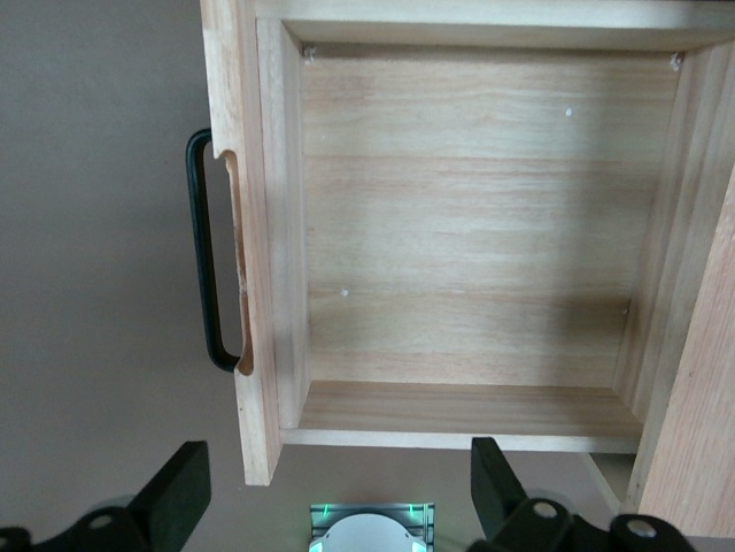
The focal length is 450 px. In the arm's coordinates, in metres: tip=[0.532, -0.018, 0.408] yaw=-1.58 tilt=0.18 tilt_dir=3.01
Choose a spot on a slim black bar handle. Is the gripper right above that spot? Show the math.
Slim black bar handle: at (203, 265)
Going straight down, the gripper lands at: (358, 264)
Offset right in the picture ≈ -0.101 m
Offset up in the picture ≈ 0.017 m
Picture right, in the arm's axes = (cos(yaw), sin(yaw)) = (cos(-1.58), sin(-1.58)) = (-0.009, -1.000)
Picture up, in the arm's axes = (-sin(yaw), cos(yaw)) = (1.000, -0.009)
Move = offset right × picture right + offset up × picture up = -0.101 × (-0.009, -1.000) + 0.017 × (1.000, -0.009) = (0.018, 0.101) m
Goal = tip + move = (0.532, -0.018) + (0.018, 0.101) = (0.550, 0.083) m
Distance to move = √(0.018² + 0.101²) = 0.103 m
Lined up (within 0.02 m)? 0.103 ≥ 0.02, so no
